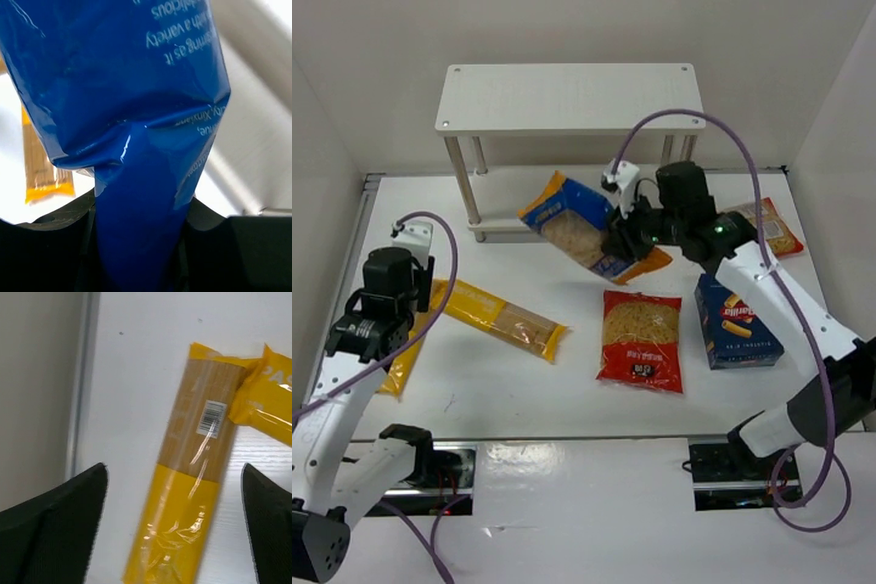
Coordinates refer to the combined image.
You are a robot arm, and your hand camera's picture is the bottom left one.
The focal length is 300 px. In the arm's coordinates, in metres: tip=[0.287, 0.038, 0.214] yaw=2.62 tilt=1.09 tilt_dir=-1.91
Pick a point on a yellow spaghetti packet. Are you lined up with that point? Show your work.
Yellow spaghetti packet: pixel (188, 491)
Going straight down, the gripper lands at: (238, 479)
Gap right in the picture ~ -0.048 m
Gap up in the picture ~ -0.014 m
Picture right, in the arm's axes = (cos(yaw), sin(yaw)) = (cos(2.62), sin(2.62)) = (-0.867, 0.498)
Picture up, in the arm's axes = (-sin(yaw), cos(yaw)) = (-0.498, -0.867)
Move = gap right * picture right + gap up * picture up = -0.048 * (-0.867, 0.498) + (-0.014) * (-0.498, -0.867) = (0.049, -0.012) m
Goal = tip + move = (0.287, 0.038) + (0.049, -0.012) = (0.336, 0.026) m
Length of the move = sqrt(0.049**2 + (-0.012)**2) = 0.050 m
Lined up (within 0.02 m)? 0.050 >= 0.02, so no
